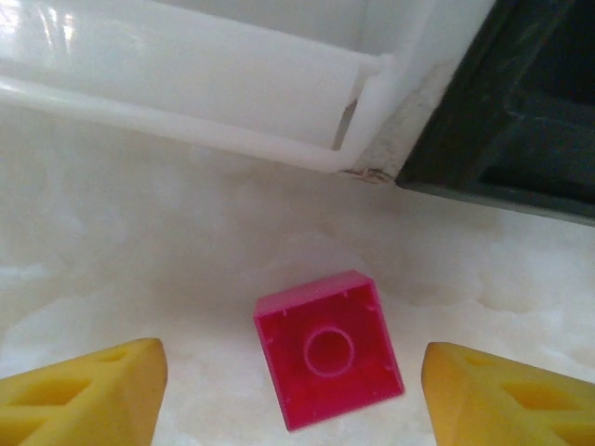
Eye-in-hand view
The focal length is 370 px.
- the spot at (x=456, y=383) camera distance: 3.0in
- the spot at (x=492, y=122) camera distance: 2.8in
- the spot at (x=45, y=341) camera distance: 4.3in
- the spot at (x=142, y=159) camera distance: 4.4in
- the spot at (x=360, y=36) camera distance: 4.4in
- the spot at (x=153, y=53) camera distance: 2.8in
